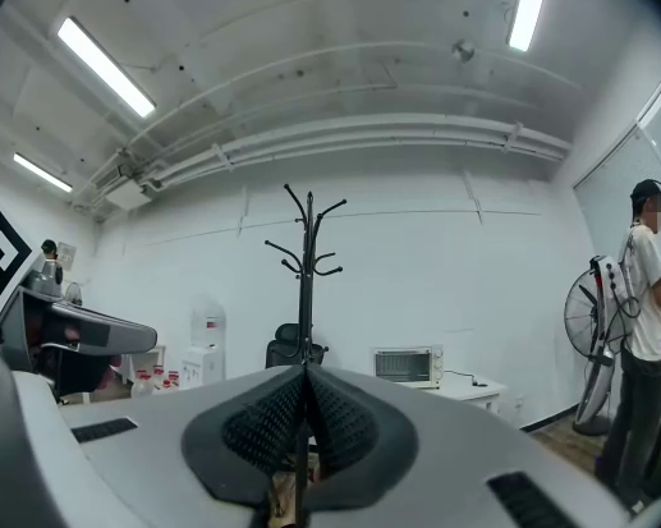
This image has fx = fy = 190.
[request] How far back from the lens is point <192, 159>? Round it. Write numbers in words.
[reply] one hundred seventy-three centimetres
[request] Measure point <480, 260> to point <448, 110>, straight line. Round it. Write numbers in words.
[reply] two hundred centimetres
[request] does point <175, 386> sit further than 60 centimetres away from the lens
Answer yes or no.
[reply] yes
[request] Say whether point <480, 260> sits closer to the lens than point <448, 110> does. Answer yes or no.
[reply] yes
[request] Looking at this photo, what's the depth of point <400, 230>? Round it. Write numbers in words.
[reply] one hundred eighty centimetres
